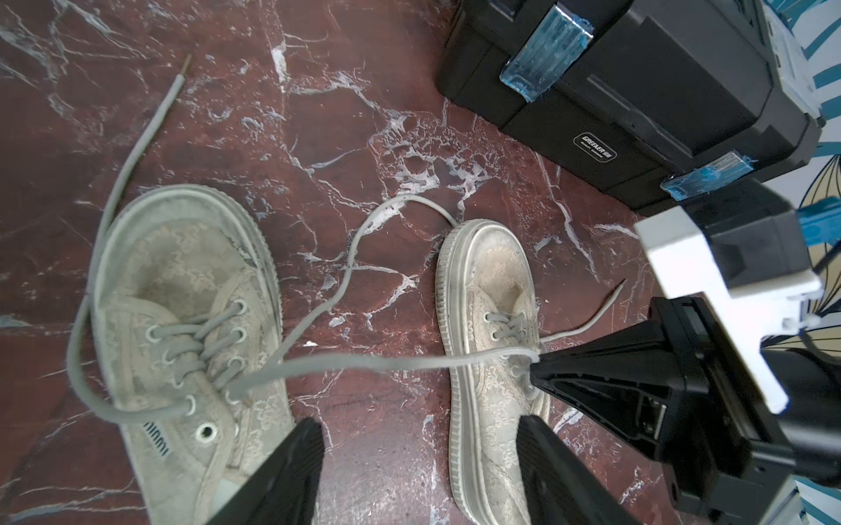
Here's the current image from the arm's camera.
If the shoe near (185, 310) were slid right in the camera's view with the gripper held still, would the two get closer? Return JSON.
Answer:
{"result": "yes"}
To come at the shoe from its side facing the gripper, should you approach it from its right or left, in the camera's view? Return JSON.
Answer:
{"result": "right"}
